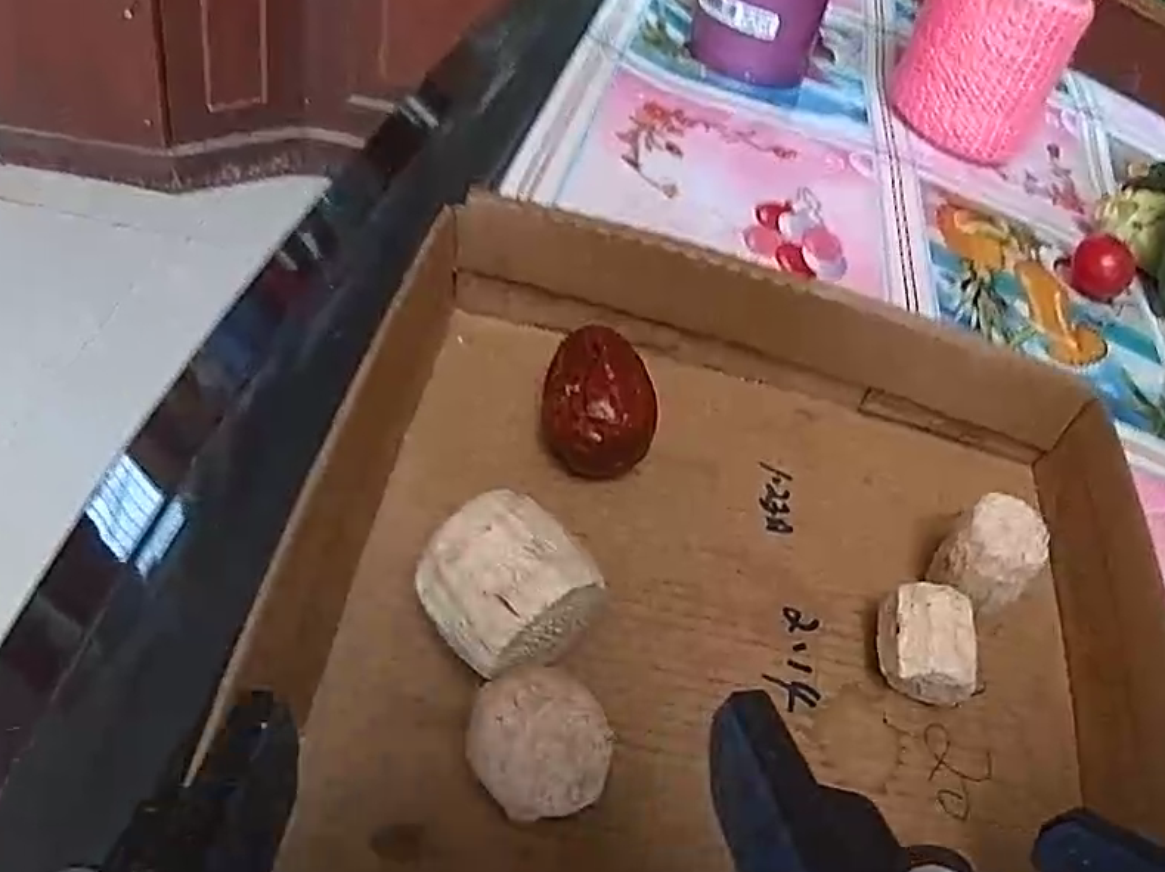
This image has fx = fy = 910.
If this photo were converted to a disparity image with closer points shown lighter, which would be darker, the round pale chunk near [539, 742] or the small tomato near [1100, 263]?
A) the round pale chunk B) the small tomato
B) the small tomato
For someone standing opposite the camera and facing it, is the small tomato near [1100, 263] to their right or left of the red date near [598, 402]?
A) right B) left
B) left
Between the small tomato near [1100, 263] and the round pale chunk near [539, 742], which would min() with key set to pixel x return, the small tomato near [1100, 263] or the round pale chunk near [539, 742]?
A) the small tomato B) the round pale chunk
B) the round pale chunk
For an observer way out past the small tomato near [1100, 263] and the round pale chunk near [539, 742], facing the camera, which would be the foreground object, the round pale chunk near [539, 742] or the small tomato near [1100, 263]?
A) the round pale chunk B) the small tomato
B) the small tomato
